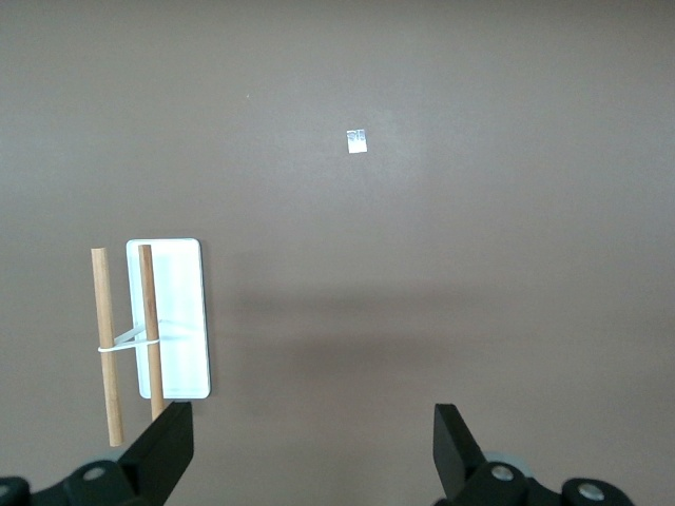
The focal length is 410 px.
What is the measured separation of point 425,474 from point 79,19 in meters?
0.82

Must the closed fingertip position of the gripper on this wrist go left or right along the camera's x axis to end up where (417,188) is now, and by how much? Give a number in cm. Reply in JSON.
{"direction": "right", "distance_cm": 11.6}

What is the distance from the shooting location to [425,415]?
1.983ft

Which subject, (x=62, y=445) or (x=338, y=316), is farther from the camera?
(x=62, y=445)

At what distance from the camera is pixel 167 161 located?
0.57 meters

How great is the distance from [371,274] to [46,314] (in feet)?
1.60

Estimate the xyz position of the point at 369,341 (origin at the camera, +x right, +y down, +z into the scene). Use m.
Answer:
(0.042, 0.121, 0.594)

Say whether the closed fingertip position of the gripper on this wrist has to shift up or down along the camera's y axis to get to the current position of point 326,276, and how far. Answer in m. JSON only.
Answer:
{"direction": "up", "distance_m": 0.035}

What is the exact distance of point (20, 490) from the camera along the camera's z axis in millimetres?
97

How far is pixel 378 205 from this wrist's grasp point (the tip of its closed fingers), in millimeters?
432

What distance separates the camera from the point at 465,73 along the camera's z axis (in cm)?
54.3

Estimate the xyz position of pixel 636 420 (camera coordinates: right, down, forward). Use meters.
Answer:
(0.433, 0.238, 0.593)

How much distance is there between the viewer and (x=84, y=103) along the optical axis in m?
0.57

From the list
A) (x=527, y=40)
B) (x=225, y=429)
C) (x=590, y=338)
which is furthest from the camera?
(x=225, y=429)

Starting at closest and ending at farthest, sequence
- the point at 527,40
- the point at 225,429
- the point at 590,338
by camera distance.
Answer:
the point at 527,40, the point at 590,338, the point at 225,429

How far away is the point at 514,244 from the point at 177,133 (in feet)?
1.62

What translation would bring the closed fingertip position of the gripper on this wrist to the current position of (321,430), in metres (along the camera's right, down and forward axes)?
(-0.019, 0.199, 0.449)

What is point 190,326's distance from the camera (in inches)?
23.39

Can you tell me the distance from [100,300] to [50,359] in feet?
0.83

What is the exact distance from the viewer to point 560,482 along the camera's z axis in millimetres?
610

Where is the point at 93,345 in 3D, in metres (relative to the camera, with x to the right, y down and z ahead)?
(-0.373, 0.132, 0.610)

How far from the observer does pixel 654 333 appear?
0.58 meters

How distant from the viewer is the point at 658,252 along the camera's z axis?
56.3cm

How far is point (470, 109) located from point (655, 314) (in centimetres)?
39.1

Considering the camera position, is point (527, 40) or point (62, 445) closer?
point (527, 40)

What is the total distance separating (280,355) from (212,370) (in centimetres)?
10.5
